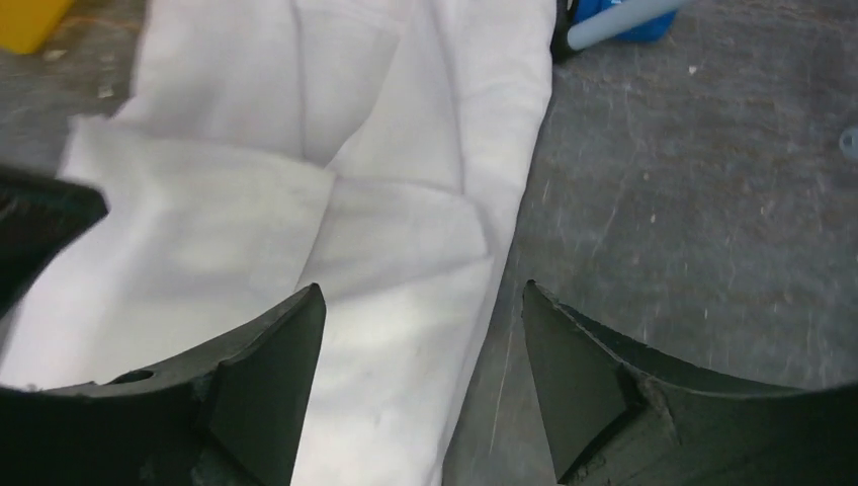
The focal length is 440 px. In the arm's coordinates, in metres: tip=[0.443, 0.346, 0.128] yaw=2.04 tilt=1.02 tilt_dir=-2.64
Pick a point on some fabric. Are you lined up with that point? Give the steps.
Fabric: at (311, 154)
Spot straight below the gripper: (430, 296)
Offset right in the image ≈ -0.072 m
Offset up in the image ≈ 0.085 m
Image right, in the arm's axes = (cos(yaw), sin(yaw)) = (cos(2.04), sin(2.04)) = (-0.452, 0.892)
Image up, in the arm's axes = (-sin(yaw), cos(yaw)) = (-0.892, -0.452)
Move = offset right * image right + offset up * image up = -0.072 * (-0.452, 0.892) + 0.085 * (-0.892, -0.452) = (-0.043, -0.103) m
Goal = tip + move = (0.443, 0.346) + (-0.043, -0.103) = (0.400, 0.243) m
Distance to move = sqrt((-0.043)^2 + (-0.103)^2) = 0.112 m
Lined up (within 0.02 m)? 0.112 >= 0.02, so no
